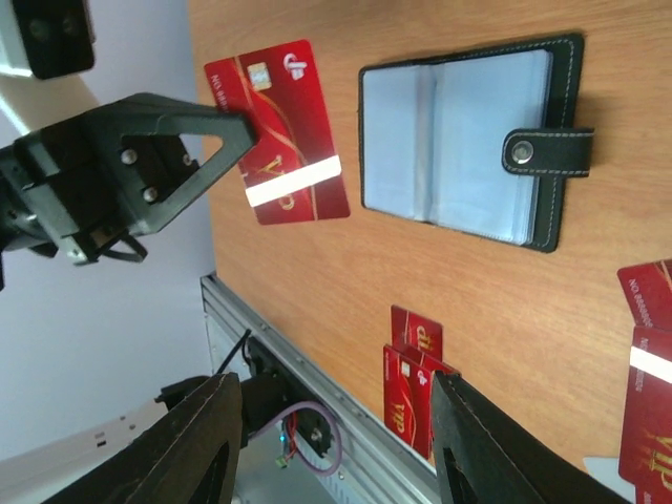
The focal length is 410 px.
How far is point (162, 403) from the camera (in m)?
0.453
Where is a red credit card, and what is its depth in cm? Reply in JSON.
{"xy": [416, 331], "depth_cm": 31.6}
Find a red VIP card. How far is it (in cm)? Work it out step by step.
Pixel: (290, 170)
Edges: (256, 52), (299, 221)
Apparent size = √((299 − 256)² + (221 − 52)²) = 174 px
Physical size ≈ 8.3 cm
Depth = focal length × physical size / apparent size = 410 × 8.3 / 174 = 19.6 cm
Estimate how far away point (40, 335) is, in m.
0.638
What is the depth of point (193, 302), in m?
0.778
